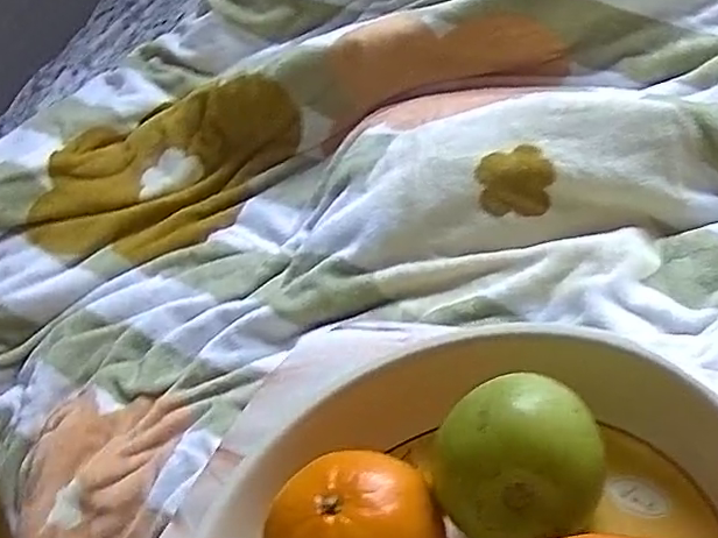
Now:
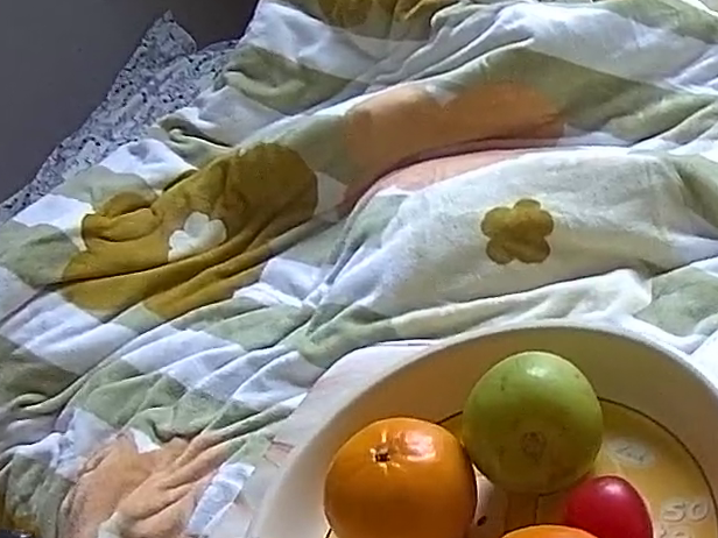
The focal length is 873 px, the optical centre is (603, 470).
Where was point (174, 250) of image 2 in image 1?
[146, 190]
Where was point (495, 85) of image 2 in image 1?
[498, 17]
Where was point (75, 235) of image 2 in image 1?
[41, 174]
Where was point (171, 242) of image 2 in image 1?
[144, 181]
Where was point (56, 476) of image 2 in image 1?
[16, 435]
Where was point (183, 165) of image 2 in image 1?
[160, 97]
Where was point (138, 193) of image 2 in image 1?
[111, 127]
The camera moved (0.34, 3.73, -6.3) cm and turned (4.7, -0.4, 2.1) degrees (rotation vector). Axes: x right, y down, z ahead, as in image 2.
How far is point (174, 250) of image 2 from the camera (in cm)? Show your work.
Match in image 1: (146, 190)
Lens distortion: too large to triangulate
Estimated depth: about 86.3 cm
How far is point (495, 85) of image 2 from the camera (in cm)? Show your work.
Match in image 1: (498, 17)
Lens distortion: too large to triangulate
Estimated depth: about 81.3 cm
